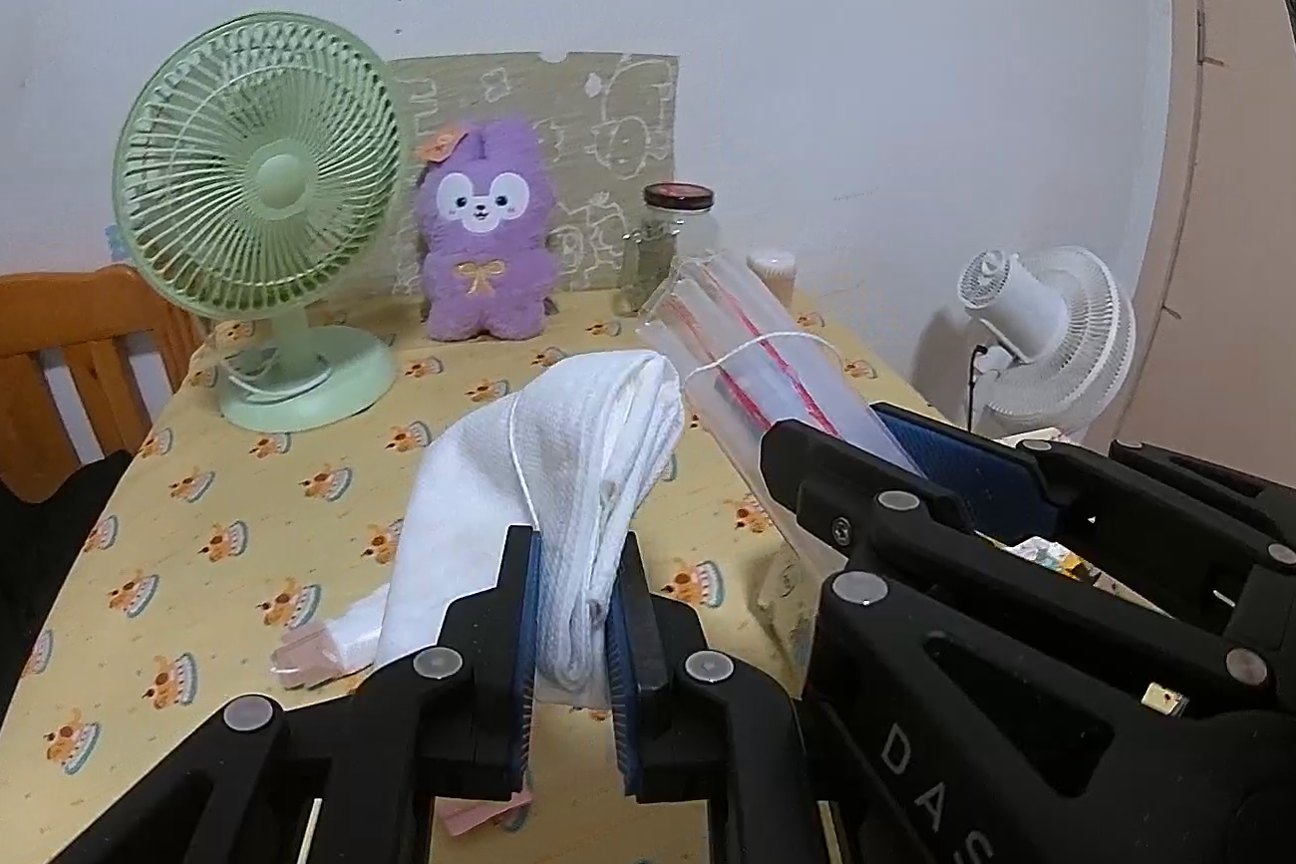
Under the rule 'ignore the green fan unless it is the nearer of it and the purple plush to the lens', is the green fan ignored?
no
If the green fan were shoved to the right across the picture, would it head toward the middle or the edge?
the middle
To wedge a folded napkin into the gap between the purple plush and the green fan, which side of the purple plush should it go against, from the camera's view: right or left?
left
Suppose the green fan and the purple plush were shifted, keeping their distances from the camera, so it looked straight through both. Which would be in front, the purple plush or the green fan?
the green fan
